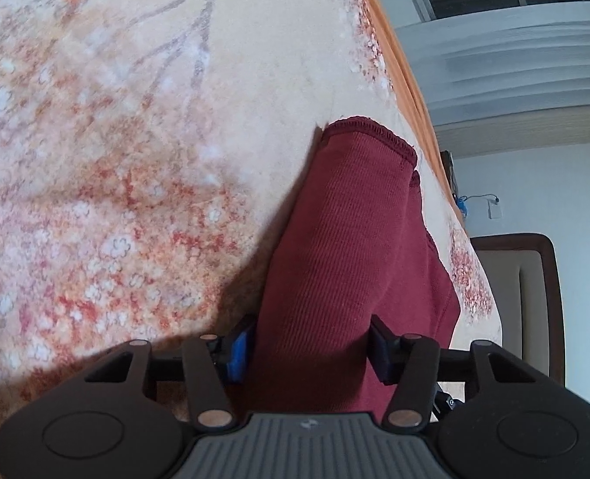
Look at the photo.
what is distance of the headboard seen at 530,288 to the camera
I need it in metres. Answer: About 1.386 metres.
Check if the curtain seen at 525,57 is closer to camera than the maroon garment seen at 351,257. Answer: No.
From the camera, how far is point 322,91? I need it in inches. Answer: About 7.2 inches.
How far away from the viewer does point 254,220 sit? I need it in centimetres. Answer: About 14.5 centimetres.
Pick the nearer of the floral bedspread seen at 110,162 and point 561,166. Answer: The floral bedspread seen at 110,162.
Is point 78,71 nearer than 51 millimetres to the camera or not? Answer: No.
